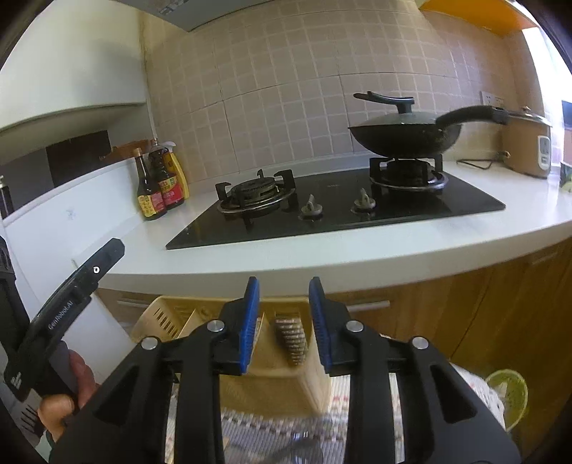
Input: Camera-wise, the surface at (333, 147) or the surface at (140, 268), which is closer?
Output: the surface at (140, 268)
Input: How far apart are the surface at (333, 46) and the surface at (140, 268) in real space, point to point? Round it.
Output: 36 in
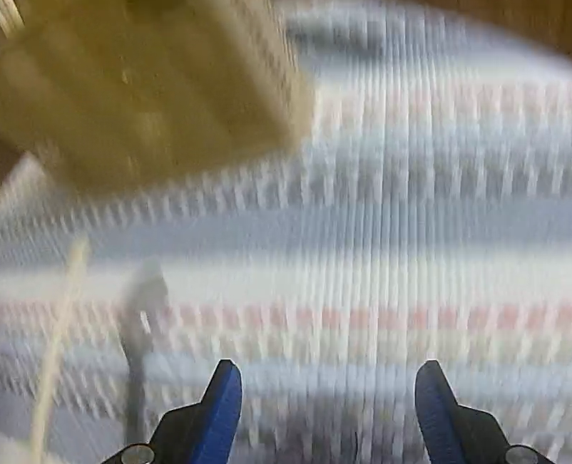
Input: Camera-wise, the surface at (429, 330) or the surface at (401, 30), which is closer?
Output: the surface at (429, 330)
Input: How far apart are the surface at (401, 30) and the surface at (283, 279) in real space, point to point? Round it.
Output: 7 in
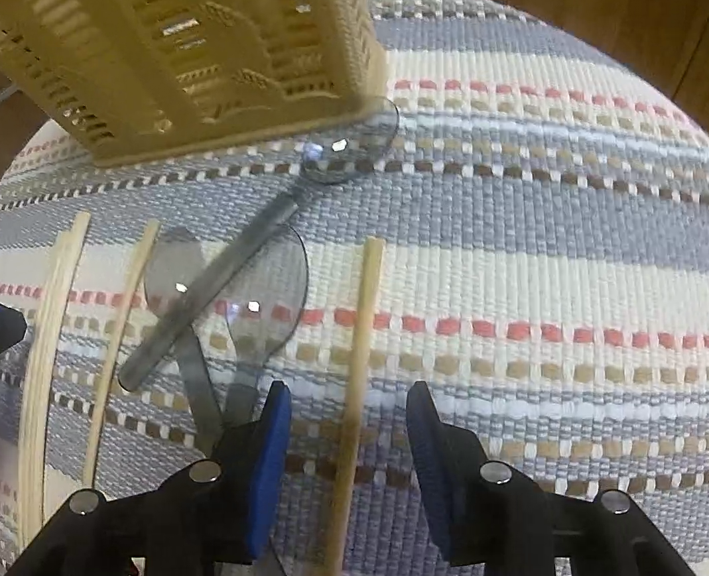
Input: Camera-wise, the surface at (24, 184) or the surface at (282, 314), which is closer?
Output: the surface at (282, 314)
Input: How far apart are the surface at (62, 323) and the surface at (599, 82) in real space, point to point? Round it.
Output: 13 in
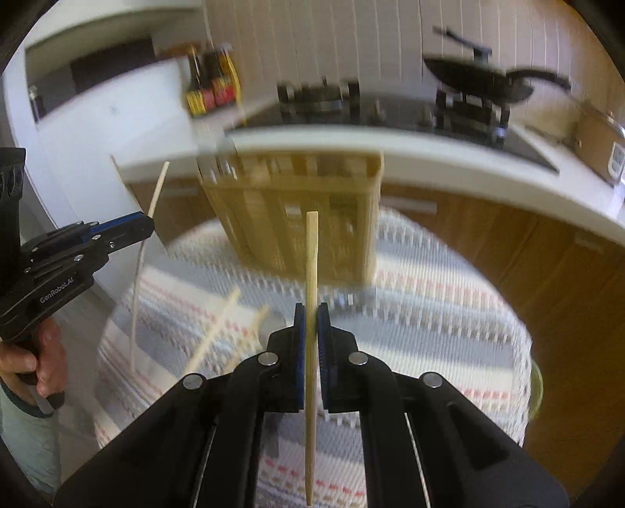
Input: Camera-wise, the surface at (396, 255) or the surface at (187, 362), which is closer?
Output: the surface at (187, 362)
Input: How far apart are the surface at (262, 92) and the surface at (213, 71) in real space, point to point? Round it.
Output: 9 in
